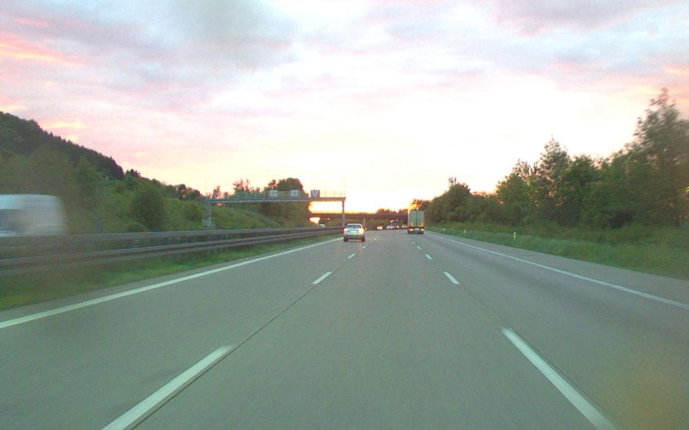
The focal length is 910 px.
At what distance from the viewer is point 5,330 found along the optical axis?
526 inches

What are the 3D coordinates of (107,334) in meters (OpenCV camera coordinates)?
(-3.25, 1.57, 12.85)

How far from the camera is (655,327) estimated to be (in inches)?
530

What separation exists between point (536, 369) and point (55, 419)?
4.87 meters

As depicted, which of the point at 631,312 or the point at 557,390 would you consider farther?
the point at 631,312

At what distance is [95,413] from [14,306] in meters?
9.76

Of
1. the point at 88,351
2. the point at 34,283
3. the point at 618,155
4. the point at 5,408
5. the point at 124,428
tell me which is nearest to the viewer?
the point at 124,428

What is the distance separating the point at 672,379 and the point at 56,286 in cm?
1480

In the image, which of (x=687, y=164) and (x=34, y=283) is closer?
(x=34, y=283)

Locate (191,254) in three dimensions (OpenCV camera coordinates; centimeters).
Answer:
(-571, 142, 3470)

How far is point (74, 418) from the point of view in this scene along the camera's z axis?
7327mm

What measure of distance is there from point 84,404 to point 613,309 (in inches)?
433

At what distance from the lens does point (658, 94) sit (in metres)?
56.1

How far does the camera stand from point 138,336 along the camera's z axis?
12454 mm

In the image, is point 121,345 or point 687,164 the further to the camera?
point 687,164

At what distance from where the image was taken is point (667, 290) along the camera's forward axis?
21.2 metres

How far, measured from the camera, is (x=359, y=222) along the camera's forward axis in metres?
77.2

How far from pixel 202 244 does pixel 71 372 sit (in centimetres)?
2537

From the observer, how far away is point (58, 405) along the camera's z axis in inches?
310

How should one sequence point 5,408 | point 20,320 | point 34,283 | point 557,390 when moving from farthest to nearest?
point 34,283, point 20,320, point 557,390, point 5,408

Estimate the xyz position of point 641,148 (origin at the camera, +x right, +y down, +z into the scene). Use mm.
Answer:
(18448, -3977, 55234)

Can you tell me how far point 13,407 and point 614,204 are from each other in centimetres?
5880

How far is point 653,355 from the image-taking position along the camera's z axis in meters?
10.6
